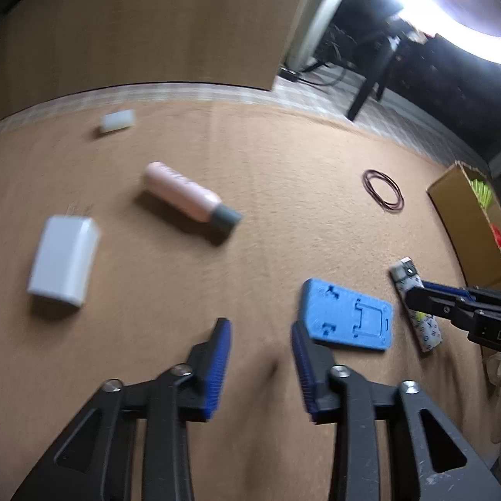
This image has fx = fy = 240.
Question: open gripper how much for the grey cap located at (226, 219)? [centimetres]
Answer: 1.6cm wide.

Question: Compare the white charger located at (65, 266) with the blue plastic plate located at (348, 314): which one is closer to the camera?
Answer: The white charger is closest.

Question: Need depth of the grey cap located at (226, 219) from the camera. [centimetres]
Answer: The grey cap located at (226, 219) sits about 13.7cm away.

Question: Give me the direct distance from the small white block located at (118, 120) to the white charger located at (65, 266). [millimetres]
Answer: Somewhere around 141mm.

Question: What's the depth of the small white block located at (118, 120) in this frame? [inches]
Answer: Around 6.0in.

